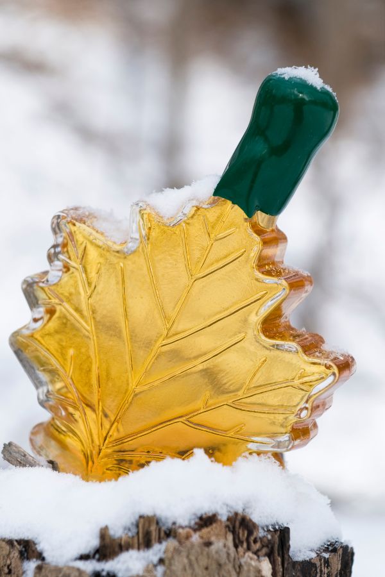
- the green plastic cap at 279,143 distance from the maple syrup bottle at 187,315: 7 centimeters
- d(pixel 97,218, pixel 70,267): 2 centimeters
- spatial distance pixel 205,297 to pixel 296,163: 6 centimeters
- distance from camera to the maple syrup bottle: 36 centimeters
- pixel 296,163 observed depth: 35 centimeters
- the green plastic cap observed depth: 35 centimeters
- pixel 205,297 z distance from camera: 36 centimeters
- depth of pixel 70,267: 38 centimeters
